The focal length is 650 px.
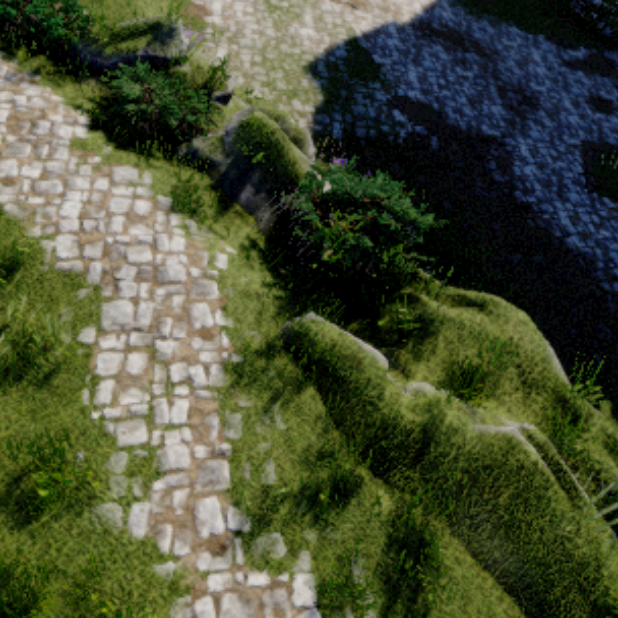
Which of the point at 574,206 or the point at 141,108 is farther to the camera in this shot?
the point at 574,206

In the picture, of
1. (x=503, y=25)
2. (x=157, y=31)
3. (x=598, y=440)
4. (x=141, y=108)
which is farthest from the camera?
(x=503, y=25)

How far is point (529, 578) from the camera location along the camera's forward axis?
7582 mm

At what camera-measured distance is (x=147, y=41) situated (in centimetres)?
1251

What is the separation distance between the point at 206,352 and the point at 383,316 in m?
2.92

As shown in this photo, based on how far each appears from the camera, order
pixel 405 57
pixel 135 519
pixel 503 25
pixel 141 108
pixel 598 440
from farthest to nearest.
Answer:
pixel 503 25 > pixel 405 57 > pixel 141 108 > pixel 598 440 > pixel 135 519

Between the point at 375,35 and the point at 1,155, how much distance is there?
13.0 m

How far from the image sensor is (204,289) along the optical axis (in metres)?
9.52

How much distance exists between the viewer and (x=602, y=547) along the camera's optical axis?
7.70m

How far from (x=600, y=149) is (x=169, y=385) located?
51.2ft

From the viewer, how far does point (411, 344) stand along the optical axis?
9797 millimetres

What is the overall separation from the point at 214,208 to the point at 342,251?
2559 millimetres

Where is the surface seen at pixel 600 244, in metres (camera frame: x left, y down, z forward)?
(-7.27, -1.60, 15.48)

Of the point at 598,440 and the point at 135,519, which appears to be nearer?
the point at 135,519

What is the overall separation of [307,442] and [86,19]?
982cm

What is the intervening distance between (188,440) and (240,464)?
69cm

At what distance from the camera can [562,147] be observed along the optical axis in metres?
18.2

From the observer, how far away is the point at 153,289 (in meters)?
9.33

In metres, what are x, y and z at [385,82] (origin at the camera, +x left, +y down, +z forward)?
(-2.20, -6.49, 17.88)

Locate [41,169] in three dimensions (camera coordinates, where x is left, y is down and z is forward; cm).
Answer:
(408, -219, 1029)

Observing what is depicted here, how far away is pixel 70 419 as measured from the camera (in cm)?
799

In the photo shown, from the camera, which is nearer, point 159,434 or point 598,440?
point 159,434

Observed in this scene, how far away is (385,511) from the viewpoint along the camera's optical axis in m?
7.89
